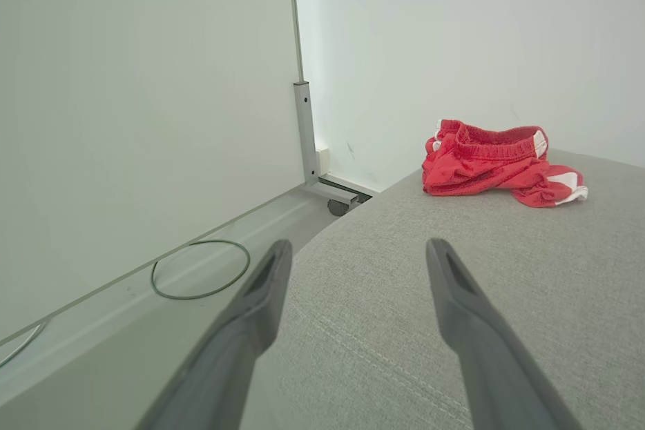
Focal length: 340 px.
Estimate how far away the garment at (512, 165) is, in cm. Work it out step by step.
True span ≈ 17.9 cm
Endpoints: (426, 158), (574, 170)
Span in pixels = √((574 - 426)² + (170 - 158)²) = 148 px
Distance from the camera = focal length · true span / span in pixels = 340 · 17.9 / 148 = 41.1 cm
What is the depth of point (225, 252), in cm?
93.8
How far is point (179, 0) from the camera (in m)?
0.620
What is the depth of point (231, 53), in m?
0.734
